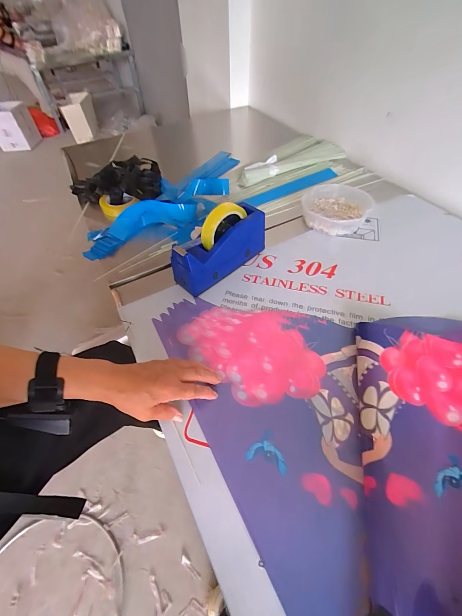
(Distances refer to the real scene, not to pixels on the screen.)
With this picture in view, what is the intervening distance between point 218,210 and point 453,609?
1.850 feet

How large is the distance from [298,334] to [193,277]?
0.708 feet

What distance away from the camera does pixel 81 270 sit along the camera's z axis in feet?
4.424

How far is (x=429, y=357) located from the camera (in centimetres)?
43.9

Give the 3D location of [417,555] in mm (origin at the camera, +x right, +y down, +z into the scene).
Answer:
(189, 252, 292)

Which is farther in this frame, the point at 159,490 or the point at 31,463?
the point at 159,490

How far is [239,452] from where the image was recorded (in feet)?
1.271

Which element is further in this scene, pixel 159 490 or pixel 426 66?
pixel 159 490

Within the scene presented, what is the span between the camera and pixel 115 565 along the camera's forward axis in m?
0.644

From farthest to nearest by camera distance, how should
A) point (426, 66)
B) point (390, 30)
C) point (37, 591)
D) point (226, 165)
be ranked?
1. point (226, 165)
2. point (37, 591)
3. point (426, 66)
4. point (390, 30)

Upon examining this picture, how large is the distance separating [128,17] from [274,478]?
2.875 meters

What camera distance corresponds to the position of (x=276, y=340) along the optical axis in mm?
486

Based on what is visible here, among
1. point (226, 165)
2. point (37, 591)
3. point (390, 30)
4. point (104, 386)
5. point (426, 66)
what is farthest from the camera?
point (226, 165)

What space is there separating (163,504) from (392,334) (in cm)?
68.4

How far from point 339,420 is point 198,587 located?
0.555 m

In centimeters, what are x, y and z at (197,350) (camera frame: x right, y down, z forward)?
(-5.8, 7.2, 48.4)

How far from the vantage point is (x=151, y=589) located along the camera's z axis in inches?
24.36

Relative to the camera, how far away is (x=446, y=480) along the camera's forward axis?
33.2 cm

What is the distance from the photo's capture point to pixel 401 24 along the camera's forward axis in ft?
1.424

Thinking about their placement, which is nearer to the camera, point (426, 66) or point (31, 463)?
point (31, 463)

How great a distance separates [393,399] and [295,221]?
1.536 ft

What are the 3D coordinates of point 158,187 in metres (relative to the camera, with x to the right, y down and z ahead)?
(-0.204, -0.340, 0.794)

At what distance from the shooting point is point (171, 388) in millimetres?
375
